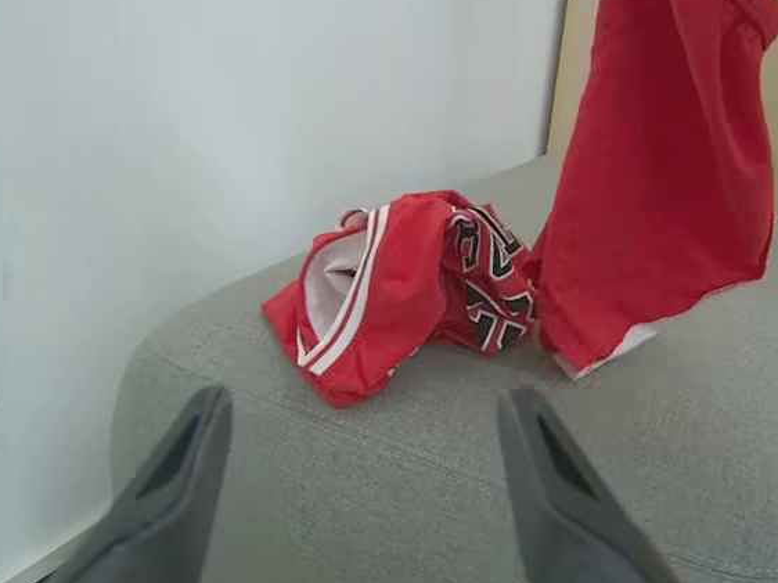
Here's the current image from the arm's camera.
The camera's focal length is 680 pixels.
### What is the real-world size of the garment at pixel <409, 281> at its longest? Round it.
0.18 meters.

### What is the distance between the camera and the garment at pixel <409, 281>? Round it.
0.42 meters.

